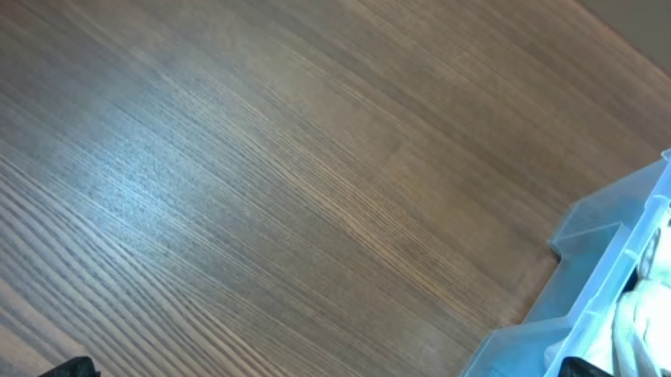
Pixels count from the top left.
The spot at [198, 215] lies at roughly 14.8 inches from the camera.
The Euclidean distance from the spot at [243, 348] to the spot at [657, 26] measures 21.1 inches.
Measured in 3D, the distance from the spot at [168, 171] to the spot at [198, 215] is 1.8 inches.
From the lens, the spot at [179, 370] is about 13.4 inches away.
